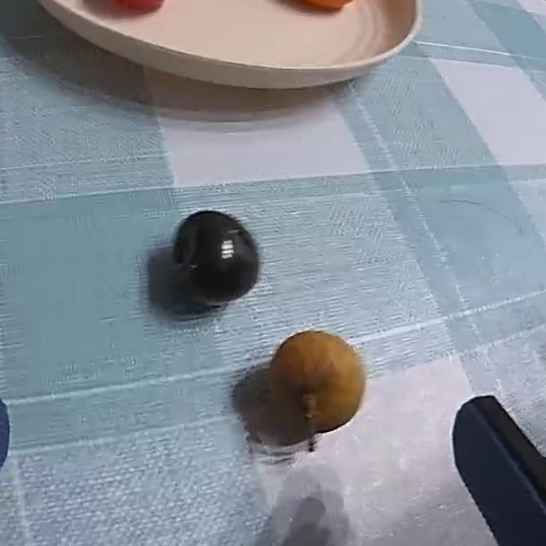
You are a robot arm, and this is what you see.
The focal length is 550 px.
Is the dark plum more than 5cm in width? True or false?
False
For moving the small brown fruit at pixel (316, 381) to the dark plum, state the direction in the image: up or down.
up
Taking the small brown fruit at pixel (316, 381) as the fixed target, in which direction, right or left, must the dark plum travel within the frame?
right
